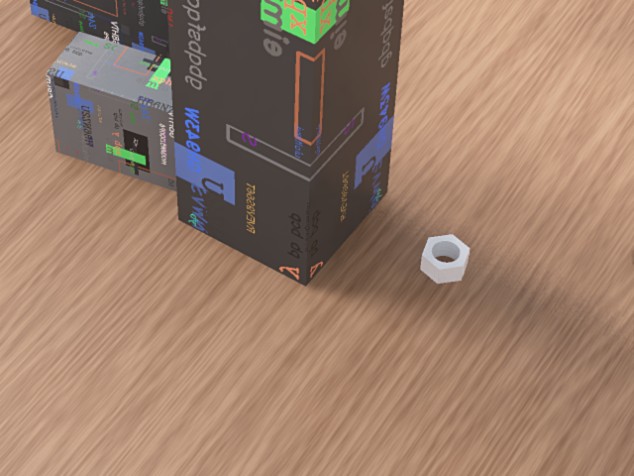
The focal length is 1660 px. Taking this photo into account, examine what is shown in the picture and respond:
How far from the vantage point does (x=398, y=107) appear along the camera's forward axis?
818 millimetres

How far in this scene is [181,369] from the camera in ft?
2.321

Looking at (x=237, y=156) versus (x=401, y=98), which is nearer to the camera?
(x=237, y=156)

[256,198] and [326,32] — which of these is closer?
[326,32]

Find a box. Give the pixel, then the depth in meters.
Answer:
(114, 108), 0.750 meters

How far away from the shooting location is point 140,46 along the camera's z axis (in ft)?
2.725

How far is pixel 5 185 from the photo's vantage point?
775 millimetres

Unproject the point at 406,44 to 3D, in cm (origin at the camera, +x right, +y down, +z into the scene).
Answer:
(4.6, -9.9, 84.9)

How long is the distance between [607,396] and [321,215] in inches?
5.69

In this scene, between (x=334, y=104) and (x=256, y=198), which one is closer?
(x=334, y=104)

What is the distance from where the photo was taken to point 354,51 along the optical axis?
0.668 metres

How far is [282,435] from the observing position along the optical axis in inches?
27.02

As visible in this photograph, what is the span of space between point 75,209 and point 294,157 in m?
0.134

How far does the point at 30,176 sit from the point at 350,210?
0.155 metres

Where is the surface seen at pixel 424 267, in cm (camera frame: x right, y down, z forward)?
(4.8, 1.3, 74.4)

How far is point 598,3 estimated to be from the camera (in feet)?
2.869

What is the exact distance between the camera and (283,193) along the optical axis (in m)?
0.704

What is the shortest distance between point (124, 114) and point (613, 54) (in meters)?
0.262
